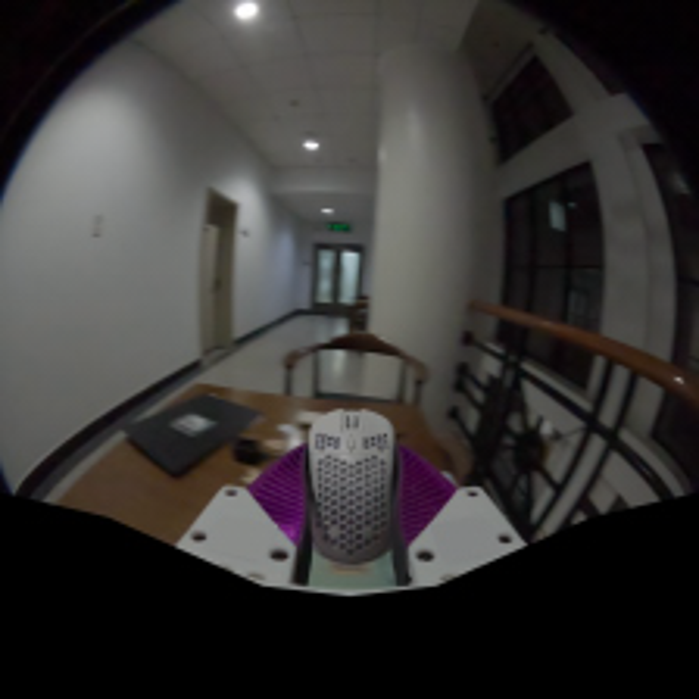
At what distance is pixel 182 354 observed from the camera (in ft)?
8.10

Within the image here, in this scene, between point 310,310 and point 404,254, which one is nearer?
point 404,254

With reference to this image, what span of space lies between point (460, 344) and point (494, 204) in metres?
0.99

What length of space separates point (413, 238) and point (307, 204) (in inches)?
166.67

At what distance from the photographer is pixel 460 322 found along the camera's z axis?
1.50m

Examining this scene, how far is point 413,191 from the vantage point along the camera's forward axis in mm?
1425

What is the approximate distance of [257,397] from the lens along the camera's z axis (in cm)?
75.0

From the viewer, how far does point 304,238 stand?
20.814 feet

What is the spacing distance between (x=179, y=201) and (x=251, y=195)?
66.65 inches

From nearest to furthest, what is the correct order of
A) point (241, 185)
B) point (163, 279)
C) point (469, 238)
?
point (469, 238) < point (163, 279) < point (241, 185)

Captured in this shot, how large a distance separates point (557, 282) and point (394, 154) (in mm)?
3615

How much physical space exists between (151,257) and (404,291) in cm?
203.5

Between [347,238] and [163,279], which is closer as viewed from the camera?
[163,279]

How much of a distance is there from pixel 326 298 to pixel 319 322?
775 mm

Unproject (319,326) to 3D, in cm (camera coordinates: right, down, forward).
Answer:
(-64.9, -48.4, 584.4)

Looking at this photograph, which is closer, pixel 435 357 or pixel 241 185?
pixel 435 357

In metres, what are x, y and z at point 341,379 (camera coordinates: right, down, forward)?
(-0.097, 0.353, 3.156)

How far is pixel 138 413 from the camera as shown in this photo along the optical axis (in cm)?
167.4

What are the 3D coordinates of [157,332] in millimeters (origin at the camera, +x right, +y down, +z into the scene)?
(-1738, -147, 2013)

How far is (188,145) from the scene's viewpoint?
162.9 centimetres

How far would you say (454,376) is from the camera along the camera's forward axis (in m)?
1.57

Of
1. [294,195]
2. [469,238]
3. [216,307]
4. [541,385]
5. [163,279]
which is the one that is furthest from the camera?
[294,195]

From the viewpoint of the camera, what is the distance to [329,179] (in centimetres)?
399.6
